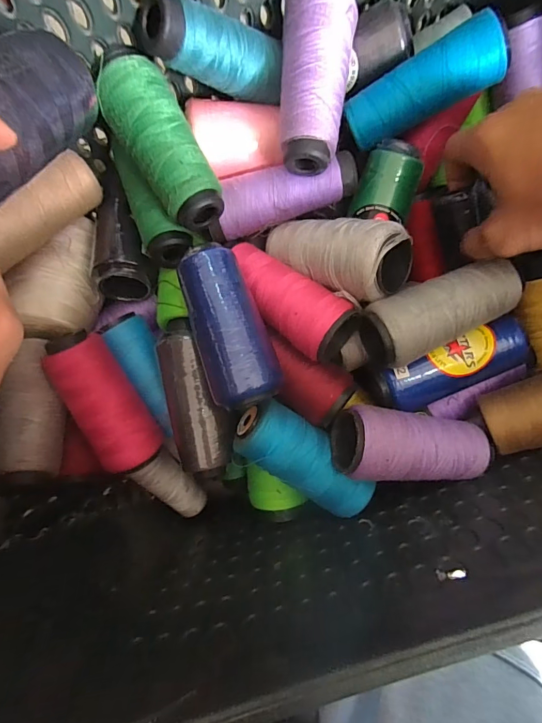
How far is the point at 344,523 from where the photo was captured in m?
0.315

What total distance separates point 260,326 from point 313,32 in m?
0.191

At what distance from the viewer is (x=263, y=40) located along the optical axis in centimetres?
29.4

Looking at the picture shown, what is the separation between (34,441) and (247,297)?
179mm

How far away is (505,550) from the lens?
21.9cm

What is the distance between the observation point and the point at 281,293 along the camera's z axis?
0.298m

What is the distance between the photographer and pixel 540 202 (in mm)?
219

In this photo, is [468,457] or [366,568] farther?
[468,457]

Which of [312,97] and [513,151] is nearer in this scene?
[513,151]

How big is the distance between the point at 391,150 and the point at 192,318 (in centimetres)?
20.2

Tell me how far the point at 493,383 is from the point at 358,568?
0.619ft

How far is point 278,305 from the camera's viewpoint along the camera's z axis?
296mm

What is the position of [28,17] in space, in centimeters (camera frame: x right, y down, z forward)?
(-13.4, -18.8, 23.6)

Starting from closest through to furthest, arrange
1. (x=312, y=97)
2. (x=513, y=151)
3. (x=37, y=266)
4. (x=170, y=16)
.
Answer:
(x=513, y=151) < (x=170, y=16) < (x=312, y=97) < (x=37, y=266)

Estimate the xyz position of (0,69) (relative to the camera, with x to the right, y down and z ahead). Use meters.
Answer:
(-0.109, -0.118, 0.173)

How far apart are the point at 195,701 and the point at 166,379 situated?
202 millimetres

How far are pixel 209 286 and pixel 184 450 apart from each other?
124 mm

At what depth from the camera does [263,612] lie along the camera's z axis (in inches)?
9.02

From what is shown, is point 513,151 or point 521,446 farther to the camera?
point 521,446

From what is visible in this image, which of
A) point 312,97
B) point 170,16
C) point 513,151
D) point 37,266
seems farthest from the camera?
point 37,266

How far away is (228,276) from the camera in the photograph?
11.44 inches

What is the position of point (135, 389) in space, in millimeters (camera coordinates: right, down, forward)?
(-108, 23, 326)

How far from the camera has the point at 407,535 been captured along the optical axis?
0.877ft
